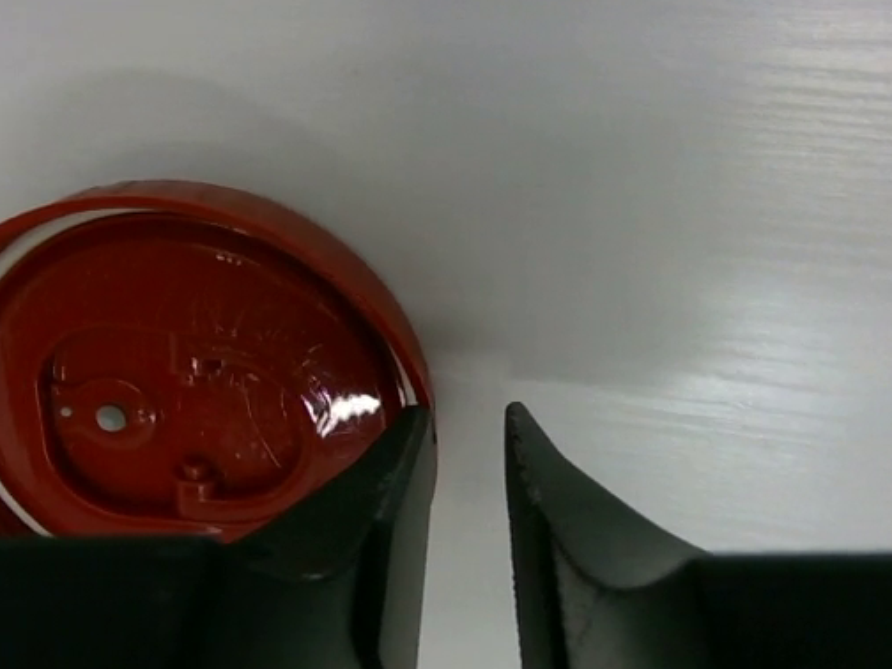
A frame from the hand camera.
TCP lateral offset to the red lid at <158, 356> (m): 0.06 to the left
